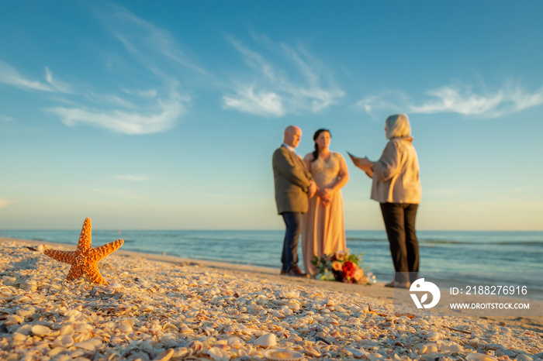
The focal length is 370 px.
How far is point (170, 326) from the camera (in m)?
1.866
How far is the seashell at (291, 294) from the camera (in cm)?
299.2
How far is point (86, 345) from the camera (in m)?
1.519
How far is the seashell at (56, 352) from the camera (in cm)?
144.3
